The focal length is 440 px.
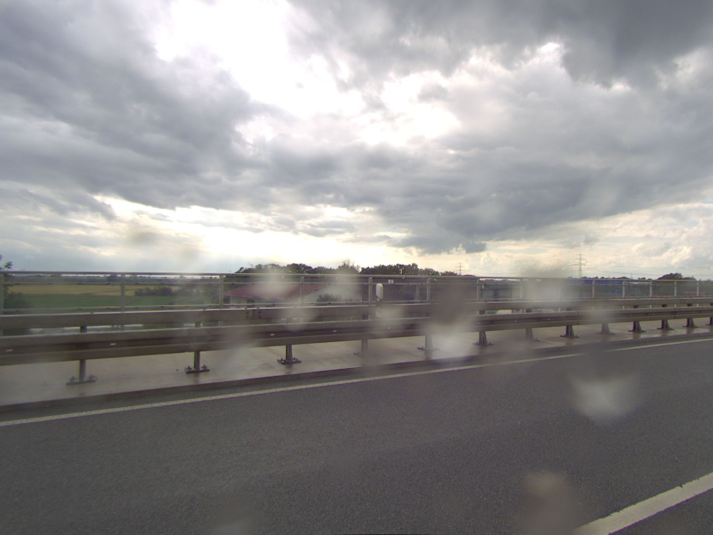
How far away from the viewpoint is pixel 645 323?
1154cm

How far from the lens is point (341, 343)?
27.2 ft

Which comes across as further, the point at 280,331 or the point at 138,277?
the point at 138,277

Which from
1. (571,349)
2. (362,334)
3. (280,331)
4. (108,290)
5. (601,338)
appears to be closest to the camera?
(280,331)

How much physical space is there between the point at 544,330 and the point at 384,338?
13.1 ft

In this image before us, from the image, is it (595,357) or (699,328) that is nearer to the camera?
(595,357)

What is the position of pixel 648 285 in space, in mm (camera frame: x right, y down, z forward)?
(11642, 677, 16745)

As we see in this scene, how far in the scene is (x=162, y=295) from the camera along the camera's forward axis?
903cm

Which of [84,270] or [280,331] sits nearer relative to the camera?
[280,331]

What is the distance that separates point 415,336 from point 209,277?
4.44 m

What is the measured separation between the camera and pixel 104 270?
8.68 meters

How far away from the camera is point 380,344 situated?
7.99 meters

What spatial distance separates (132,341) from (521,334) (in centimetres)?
743

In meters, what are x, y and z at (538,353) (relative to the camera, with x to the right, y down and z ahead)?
(3.28, 1.48, 7.68)

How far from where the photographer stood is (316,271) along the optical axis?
1050cm

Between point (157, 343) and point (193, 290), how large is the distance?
368 centimetres

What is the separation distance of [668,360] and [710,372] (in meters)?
0.88

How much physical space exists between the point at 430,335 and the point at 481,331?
131 cm

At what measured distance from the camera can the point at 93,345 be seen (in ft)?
18.4

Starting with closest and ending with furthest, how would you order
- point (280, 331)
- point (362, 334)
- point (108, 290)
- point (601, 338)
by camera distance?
point (280, 331) → point (362, 334) → point (108, 290) → point (601, 338)

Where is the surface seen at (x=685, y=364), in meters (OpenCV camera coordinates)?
(5.37, 1.52, 6.80)

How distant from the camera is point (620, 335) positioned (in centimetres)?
944

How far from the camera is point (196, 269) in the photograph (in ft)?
30.7
